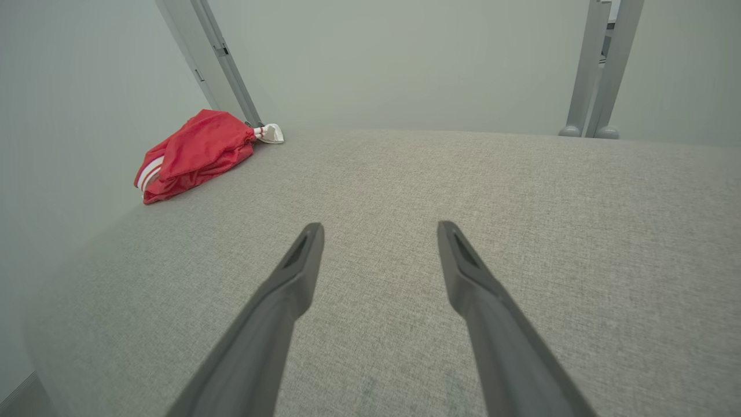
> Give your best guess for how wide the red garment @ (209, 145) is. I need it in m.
0.084 metres.
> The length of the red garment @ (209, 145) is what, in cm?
19.2 centimetres.
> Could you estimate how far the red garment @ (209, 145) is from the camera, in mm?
440 millimetres.
